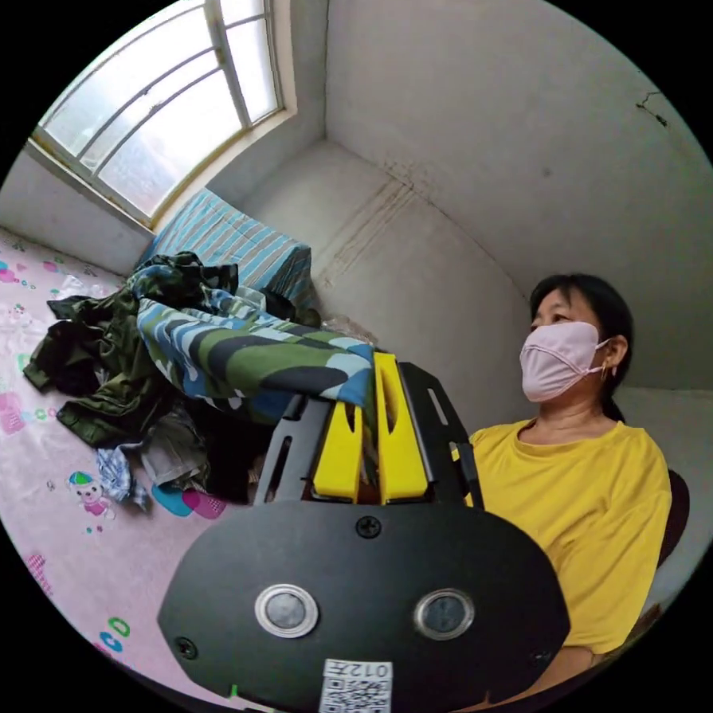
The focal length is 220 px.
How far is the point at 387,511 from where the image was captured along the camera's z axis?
4.9cm

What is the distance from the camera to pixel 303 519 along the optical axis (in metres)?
0.05

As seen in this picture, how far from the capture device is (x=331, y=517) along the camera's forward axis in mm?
48

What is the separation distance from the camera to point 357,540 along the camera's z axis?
0.141 ft

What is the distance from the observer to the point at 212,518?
0.44 m

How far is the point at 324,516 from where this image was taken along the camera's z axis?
48 millimetres

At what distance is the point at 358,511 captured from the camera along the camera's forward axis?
0.05 meters

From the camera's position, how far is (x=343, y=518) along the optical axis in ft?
0.16
